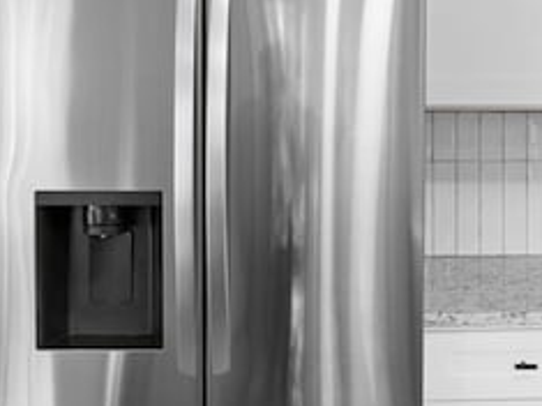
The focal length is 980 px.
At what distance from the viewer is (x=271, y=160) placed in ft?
6.27

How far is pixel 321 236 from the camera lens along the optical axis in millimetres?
1924

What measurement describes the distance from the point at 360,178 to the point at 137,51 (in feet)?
1.64

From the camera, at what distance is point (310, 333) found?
195 cm

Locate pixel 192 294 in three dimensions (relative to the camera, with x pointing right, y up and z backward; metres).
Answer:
(-0.15, -0.18, -1.94)

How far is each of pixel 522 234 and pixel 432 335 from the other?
2.59 feet

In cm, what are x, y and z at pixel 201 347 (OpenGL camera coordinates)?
(-13, -28, -195)

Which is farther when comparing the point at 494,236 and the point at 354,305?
the point at 494,236

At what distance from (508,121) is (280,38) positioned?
3.77ft

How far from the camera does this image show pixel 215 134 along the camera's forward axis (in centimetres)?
189

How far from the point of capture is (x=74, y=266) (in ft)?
6.58

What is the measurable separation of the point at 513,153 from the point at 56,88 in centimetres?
145

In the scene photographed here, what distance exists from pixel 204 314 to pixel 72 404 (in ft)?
1.03

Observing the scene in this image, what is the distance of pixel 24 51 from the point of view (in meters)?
1.90

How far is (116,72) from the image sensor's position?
1.89 meters

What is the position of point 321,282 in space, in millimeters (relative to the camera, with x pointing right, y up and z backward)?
(101, -155, -1936)

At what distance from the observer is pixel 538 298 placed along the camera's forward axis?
2289mm

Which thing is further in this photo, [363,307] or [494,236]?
[494,236]

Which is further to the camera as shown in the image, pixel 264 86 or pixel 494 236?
pixel 494 236

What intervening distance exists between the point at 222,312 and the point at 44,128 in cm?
50

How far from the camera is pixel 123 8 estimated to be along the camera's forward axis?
188 cm
